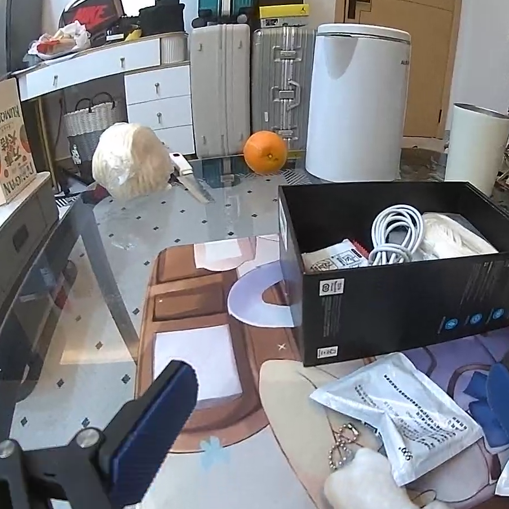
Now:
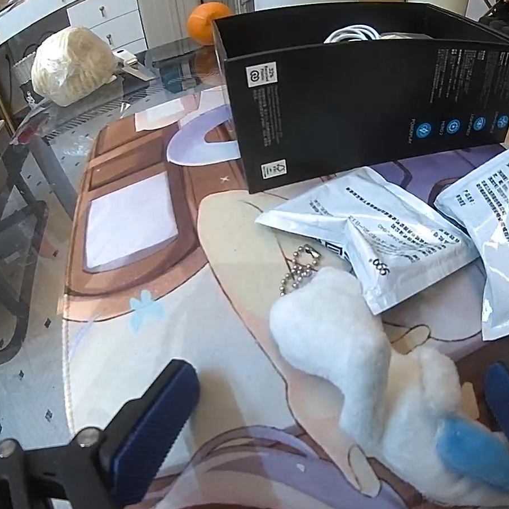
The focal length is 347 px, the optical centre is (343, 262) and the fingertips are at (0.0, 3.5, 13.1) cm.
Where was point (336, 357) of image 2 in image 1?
out of view
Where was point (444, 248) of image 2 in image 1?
[454, 435]
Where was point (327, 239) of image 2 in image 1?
[366, 421]
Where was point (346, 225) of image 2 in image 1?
[383, 416]
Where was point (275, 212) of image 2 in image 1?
[327, 394]
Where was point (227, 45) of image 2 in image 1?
[295, 227]
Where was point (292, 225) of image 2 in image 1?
[341, 407]
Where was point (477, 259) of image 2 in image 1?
[478, 441]
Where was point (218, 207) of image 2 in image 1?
[277, 375]
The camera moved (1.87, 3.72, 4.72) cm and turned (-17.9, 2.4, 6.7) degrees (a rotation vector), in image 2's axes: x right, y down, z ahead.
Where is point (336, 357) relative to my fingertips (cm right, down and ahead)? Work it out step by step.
Same point in image 1: out of view, so can't triangulate
Estimated depth ≈ 10.0 cm
Right of the camera = (x - centre x) × depth / focal length = (336 - 343) × 10.0 / 347 = -0.2 cm
Down from the camera = (y - centre y) × depth / focal length = (357 - 262) × 10.0 / 347 = 2.7 cm
From the fingertips = (right, down, depth) - fingertips = (-0.2, 2.7, 10.0) - (0.0, 3.5, 13.1) = (-0.2, -0.8, -3.1) cm
Between the fingers? maybe
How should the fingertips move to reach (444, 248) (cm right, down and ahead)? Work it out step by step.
Same point in image 1: (454, 435)
Lens distortion: too large to triangulate
Estimated depth ≈ 13.8 cm
Right of the camera = (x - centre x) × depth / focal length = (444 - 343) × 13.8 / 347 = 4.0 cm
Down from the camera = (y - centre y) × depth / focal length = (248 - 262) × 13.8 / 347 = -0.6 cm
From the fingertips = (right, down, depth) - fingertips = (4.0, -0.6, 13.8) - (0.0, 3.5, 13.1) = (4.0, -4.1, 0.7) cm
Between the fingers? no
